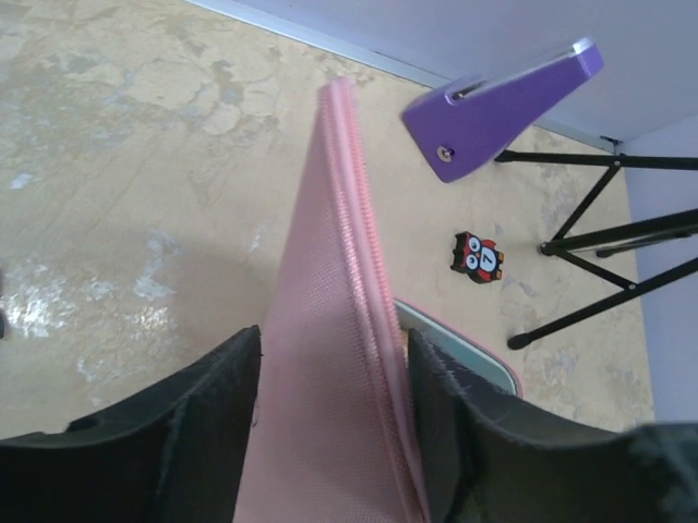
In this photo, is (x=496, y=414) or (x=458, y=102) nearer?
(x=496, y=414)

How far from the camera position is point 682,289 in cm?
69.0

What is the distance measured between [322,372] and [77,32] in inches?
15.49

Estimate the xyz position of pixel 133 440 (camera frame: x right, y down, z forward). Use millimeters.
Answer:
(-32, 25, 61)

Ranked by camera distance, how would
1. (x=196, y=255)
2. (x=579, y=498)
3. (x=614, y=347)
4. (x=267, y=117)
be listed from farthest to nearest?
(x=614, y=347) → (x=267, y=117) → (x=196, y=255) → (x=579, y=498)

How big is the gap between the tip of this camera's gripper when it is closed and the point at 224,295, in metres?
0.26

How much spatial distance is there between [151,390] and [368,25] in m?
0.51

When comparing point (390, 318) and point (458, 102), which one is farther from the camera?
point (458, 102)

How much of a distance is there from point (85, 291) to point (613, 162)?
0.54 meters

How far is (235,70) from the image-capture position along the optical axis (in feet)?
1.40

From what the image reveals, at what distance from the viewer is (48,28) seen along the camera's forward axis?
351 mm

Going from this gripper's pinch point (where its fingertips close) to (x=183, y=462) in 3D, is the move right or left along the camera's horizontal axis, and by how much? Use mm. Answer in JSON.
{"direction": "left", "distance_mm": 23}

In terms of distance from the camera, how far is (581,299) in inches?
25.23

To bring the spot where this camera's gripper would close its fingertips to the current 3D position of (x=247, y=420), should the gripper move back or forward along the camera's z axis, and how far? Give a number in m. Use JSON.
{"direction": "back", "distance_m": 0.025}

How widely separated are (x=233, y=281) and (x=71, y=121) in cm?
18.7

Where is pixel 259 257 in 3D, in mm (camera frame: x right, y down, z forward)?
(-93, -7, 407)

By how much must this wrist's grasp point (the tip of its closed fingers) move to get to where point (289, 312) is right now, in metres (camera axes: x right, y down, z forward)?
(-0.017, -0.007, 0.011)

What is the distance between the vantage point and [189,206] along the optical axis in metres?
0.38

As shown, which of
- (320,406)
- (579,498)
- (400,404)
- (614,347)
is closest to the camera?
(579,498)

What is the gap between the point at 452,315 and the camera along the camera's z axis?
0.51 metres

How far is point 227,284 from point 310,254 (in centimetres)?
26.4

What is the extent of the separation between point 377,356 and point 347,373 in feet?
0.05

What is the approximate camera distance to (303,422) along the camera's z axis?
154mm

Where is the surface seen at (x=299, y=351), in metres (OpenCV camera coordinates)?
(-0.020, 0.031, 0.154)

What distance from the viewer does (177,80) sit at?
0.40 metres

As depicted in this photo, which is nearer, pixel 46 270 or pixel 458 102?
pixel 46 270

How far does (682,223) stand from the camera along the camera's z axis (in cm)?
44.8
